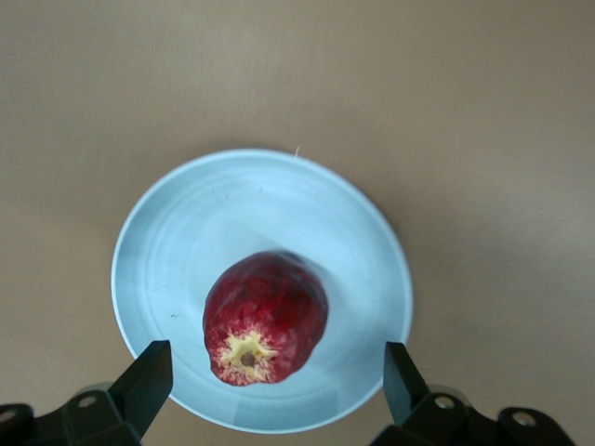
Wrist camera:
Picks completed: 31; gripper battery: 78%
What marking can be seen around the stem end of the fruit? There is a pale yellowish, star-like patch spreading out into the red skin.
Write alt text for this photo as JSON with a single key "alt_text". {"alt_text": "A dark red apple on a light blue plate on a plain tan surface, with two black gripper fingers at the bottom edge."}
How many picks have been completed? 31 picks
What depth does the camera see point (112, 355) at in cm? 28.6
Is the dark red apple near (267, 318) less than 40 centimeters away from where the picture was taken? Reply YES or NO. YES
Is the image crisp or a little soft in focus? A little soft
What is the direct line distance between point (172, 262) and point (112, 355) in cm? 10.3
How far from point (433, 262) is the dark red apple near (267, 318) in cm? 12.8
